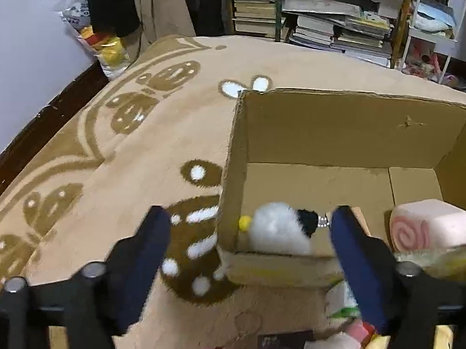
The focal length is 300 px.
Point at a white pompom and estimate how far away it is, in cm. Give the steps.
Position in the image: (274, 231)
Edges: (248, 228), (302, 228)
Apparent span = 302 - 248 = 54 px
Physical span ≈ 4.6 cm
Distance = focal length × physical span / apparent span = 300 × 4.6 / 54 = 25.6 cm
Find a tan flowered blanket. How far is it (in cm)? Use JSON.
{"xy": [150, 140], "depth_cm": 36.1}
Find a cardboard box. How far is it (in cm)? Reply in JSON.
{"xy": [319, 151], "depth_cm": 30.8}
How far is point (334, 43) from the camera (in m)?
1.108
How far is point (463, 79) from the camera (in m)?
1.125
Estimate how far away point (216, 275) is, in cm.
25.7
